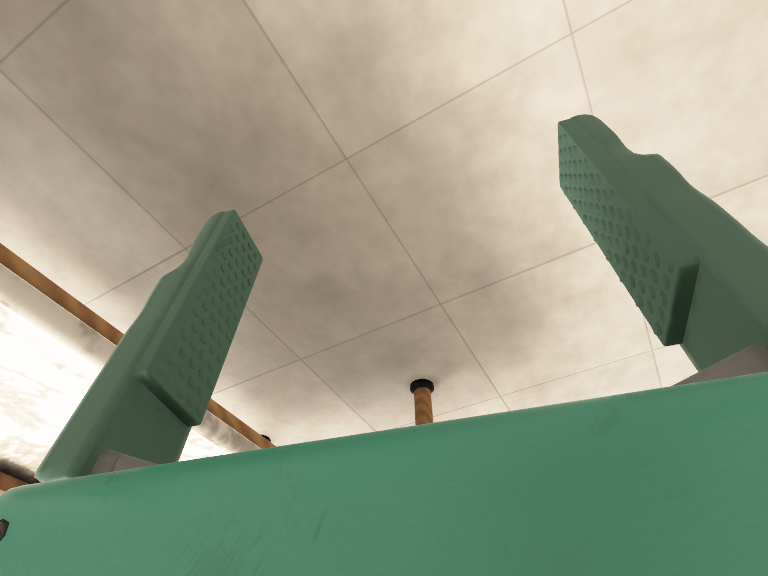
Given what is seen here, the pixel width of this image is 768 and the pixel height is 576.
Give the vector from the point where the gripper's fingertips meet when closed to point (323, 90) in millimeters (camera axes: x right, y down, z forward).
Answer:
(-150, -450, 909)

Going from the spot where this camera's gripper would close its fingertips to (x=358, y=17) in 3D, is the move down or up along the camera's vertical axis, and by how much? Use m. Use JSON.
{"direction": "up", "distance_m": 0.566}

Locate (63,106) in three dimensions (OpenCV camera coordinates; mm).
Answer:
(-801, -454, 1084)

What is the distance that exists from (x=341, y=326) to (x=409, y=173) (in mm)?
636

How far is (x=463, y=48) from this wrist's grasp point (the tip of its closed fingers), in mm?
1009

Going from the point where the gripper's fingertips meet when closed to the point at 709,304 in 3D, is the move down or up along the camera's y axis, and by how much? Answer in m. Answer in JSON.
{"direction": "down", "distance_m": 0.032}

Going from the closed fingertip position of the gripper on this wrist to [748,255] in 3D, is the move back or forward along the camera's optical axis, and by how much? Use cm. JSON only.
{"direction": "back", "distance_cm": 7.4}

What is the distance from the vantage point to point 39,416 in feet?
1.957

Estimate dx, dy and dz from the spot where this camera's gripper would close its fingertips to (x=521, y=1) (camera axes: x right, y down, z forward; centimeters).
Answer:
(29.2, -58.6, 78.8)

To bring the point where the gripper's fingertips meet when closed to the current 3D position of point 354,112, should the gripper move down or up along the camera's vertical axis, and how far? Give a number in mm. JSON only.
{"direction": "up", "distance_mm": 410}

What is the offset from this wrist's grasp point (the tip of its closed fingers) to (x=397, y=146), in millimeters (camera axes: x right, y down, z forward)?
(32, -343, 997)

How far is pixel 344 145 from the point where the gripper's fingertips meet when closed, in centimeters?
106.0

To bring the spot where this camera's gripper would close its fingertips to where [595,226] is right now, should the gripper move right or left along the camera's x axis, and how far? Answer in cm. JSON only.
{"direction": "right", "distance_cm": 5.1}

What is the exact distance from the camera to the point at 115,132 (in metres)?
1.124

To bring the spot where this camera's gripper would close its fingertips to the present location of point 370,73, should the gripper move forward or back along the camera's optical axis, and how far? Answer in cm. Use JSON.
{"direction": "forward", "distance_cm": 88.3}

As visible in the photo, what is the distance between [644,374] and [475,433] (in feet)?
6.558

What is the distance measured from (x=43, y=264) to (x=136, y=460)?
1701mm

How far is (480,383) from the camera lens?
177.7 centimetres

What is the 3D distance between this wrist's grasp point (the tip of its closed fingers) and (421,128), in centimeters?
104.1

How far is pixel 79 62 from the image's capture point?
1.018m
